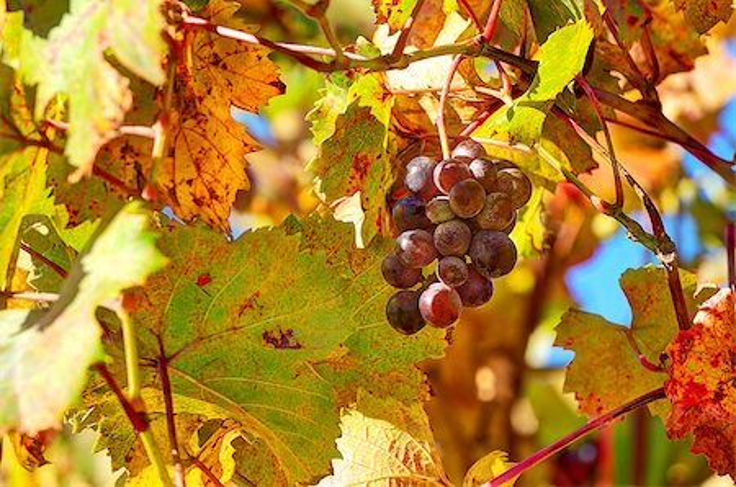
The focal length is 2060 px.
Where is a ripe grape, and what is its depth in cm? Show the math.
Location: (440, 306)
Endpoints: (427, 288), (453, 322)
Size in pixels = sqrt((453 - 427)**2 + (322 - 288)**2) = 43 px
Actual size ~ 1.5 cm
Distance = focal length * actual size / size in pixels = 2060 * 1.5 / 43 = 71.9 cm
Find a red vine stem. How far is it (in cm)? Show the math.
Location: (607, 139)
Endpoints: (581, 75), (622, 205)
Size in pixels = sqrt((622 - 581)**2 + (205 - 75)**2) = 136 px
Actual size ~ 5.2 cm
Distance = focal length * actual size / size in pixels = 2060 * 5.2 / 136 = 78.8 cm
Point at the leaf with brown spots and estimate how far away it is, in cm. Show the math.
Location: (612, 347)
Endpoints: (578, 407), (681, 272)
Size in pixels = sqrt((681 - 578)**2 + (407 - 272)**2) = 170 px
Actual size ~ 7.4 cm
Distance = focal length * actual size / size in pixels = 2060 * 7.4 / 170 = 89.7 cm
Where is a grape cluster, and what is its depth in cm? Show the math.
Location: (452, 236)
Endpoints: (409, 334), (486, 154)
Size in pixels = sqrt((486 - 409)**2 + (334 - 154)**2) = 196 px
Actual size ~ 7.0 cm
Distance = focal length * actual size / size in pixels = 2060 * 7.0 / 196 = 73.6 cm
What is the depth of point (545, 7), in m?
0.791
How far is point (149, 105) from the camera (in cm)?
71.6
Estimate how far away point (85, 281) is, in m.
0.631
